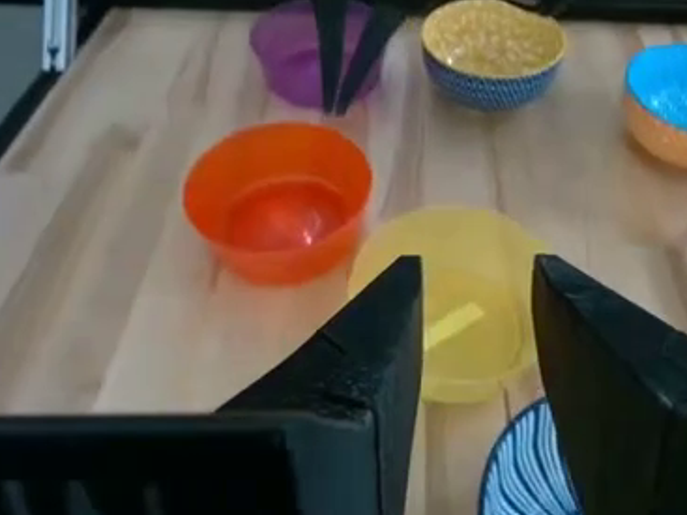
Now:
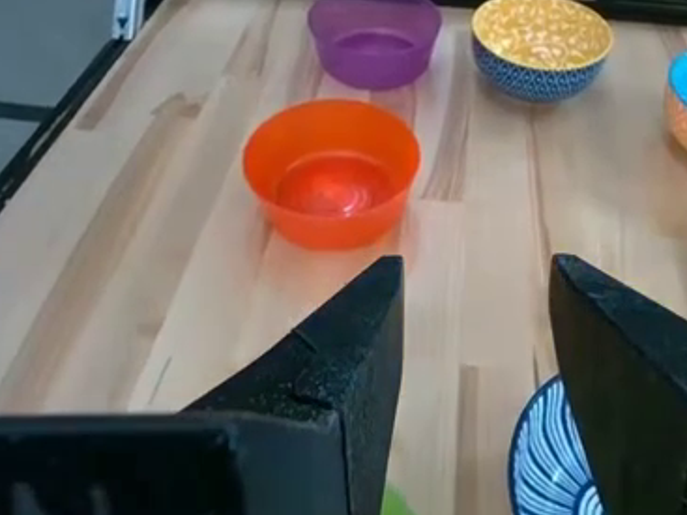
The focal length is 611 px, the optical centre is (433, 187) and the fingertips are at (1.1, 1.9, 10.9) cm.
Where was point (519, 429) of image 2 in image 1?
[488, 471]
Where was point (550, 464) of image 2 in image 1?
[526, 502]
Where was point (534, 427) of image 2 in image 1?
[504, 466]
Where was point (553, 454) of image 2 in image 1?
[528, 491]
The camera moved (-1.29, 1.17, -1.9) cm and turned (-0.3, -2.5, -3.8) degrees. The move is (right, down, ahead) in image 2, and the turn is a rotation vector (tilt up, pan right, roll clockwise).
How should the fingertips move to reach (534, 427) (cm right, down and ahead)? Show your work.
Same point in image 1: (504, 466)
Lens distortion: small
Corrected for the turn = (504, 466) rotated by (0.3, 2.5, 3.8) degrees = (512, 469)
Disparity in y = 469 - 427 = 42 px
Pixels from centre = 469 - 187 = 282 px
Depth = (focal length × move down - pixels from centre × move ahead) / disparity = (611 × 1.17 - 282 × (-1.9)) / 42 = (714.87 - (-535.8)) / 42 = 1250.67 / 42 = 29.8 cm
Right of the camera = (x - centre x) × depth / focal length = (534 - 433) × 29.8 / 611 = 4.9 cm
Down from the camera = (y - centre y) × depth / focal length = (427 - 187) × 29.8 / 611 = 11.7 cm
From the fingertips = (right, down, depth) - fingertips = (4.9, 11.7, 29.8) - (1.1, 1.9, 10.9) = (3.8, 9.8, 18.9) cm
Would closing now pinch that exact spot? no
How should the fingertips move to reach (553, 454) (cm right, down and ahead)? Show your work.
Same point in image 1: (528, 491)
Lens distortion: small
Corrected for the turn = (528, 491) rotated by (0.3, 2.5, 3.8) degrees = (535, 496)
Disparity in y = 496 - 454 = 42 px
Pixels from centre = 496 - 187 = 309 px
Depth = (focal length × move down - pixels from centre × move ahead) / disparity = (611 × 1.17 - 309 × (-1.9)) / 42 = (714.87 - (-587.1)) / 42 = 1301.97 / 42 = 31.0 cm
Right of the camera = (x - centre x) × depth / focal length = (553 - 433) × 31.0 / 611 = 6.1 cm
Down from the camera = (y - centre y) × depth / focal length = (454 - 187) × 31.0 / 611 = 13.5 cm
From the fingertips = (right, down, depth) - fingertips = (6.1, 13.5, 31.0) - (1.1, 1.9, 10.9) = (5.0, 11.6, 20.1) cm
Would closing now pinch that exact spot? no
